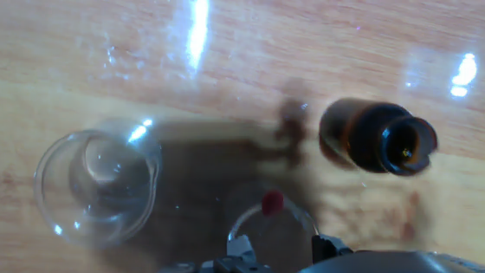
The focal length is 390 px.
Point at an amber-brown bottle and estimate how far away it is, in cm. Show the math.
Location: (372, 131)
Edges: (373, 172), (382, 102)
Apparent size = sqrt((382 - 373)^2 + (172 - 102)^2) = 71 px
Actual size: about 5.4 cm
Depth = focal length * actual size / apparent size = 390 * 5.4 / 71 = 29.7 cm
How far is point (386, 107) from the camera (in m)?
0.295
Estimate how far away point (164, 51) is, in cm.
34.7
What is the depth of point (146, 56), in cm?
34.7
